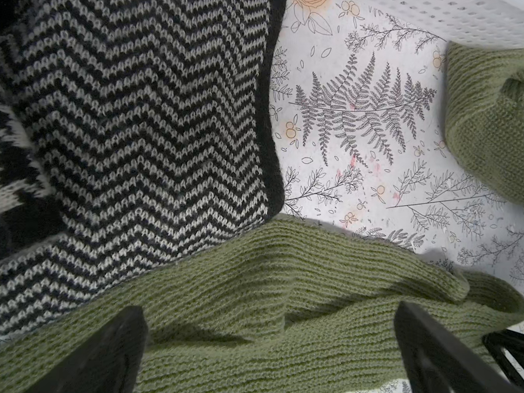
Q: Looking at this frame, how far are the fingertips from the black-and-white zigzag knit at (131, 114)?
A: It's 12.1 centimeters.
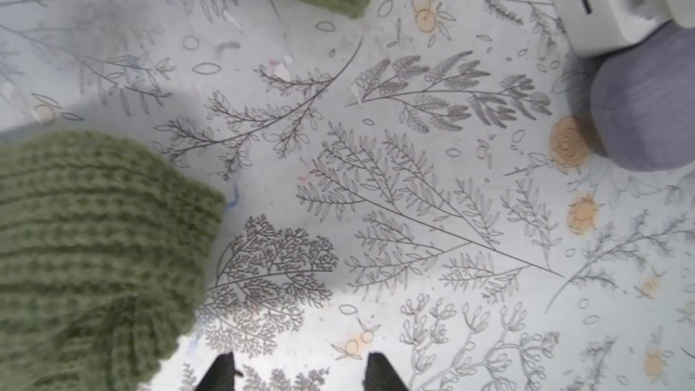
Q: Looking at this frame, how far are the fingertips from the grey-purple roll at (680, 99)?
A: It's 20.1 centimeters.
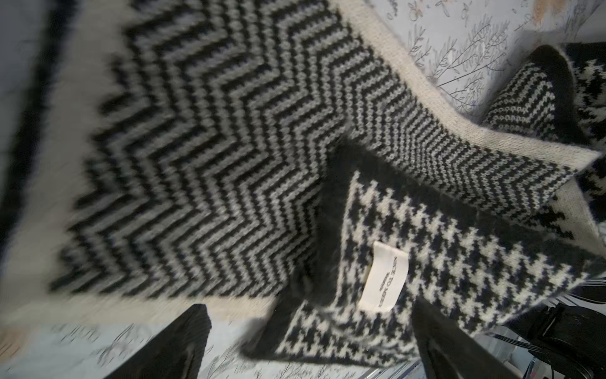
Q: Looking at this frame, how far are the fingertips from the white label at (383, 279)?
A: It's 9.3 centimeters.
